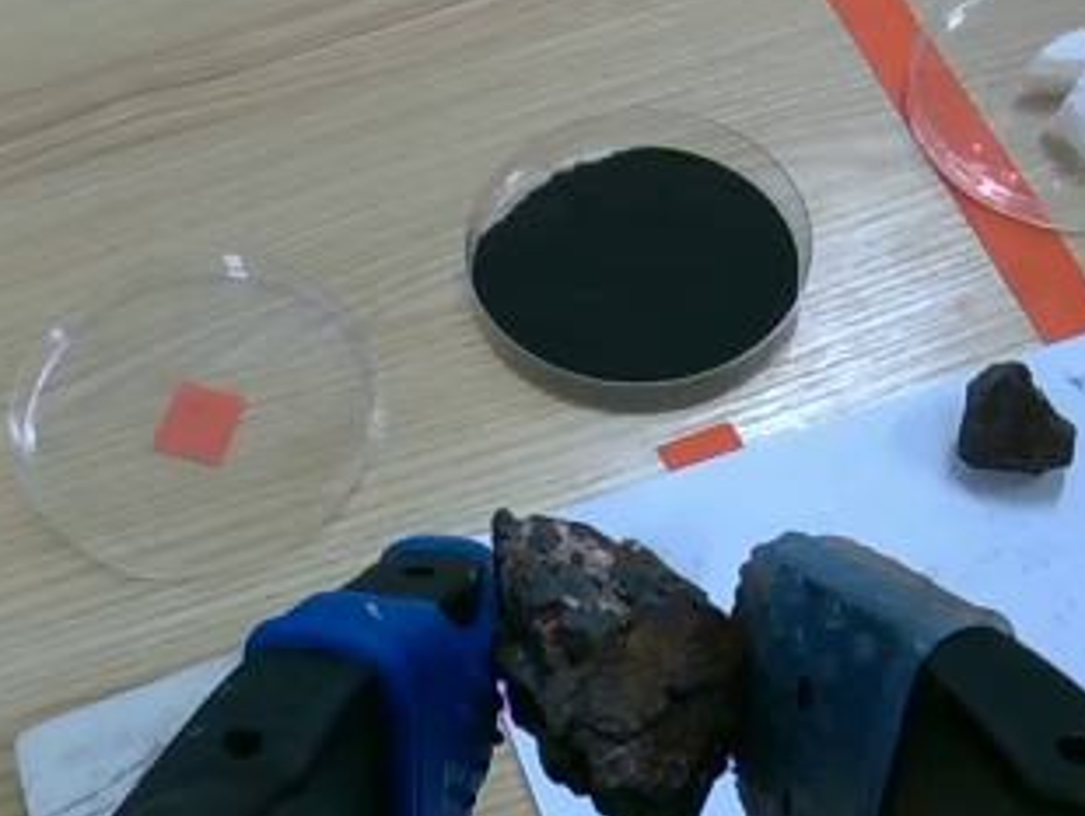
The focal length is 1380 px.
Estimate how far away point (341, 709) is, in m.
0.11
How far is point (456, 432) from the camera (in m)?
0.34
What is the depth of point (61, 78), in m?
0.40
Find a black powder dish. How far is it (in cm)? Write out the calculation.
Position in the image: (635, 274)
Endpoints: (470, 262), (806, 262)
Span in pixels = 806 - 470 = 336 px
True span ≈ 8.7 cm
Depth = focal length · true span / span in pixels = 1380 · 8.7 / 336 = 35.7 cm
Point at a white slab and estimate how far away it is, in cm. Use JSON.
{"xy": [82, 765], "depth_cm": 30.1}
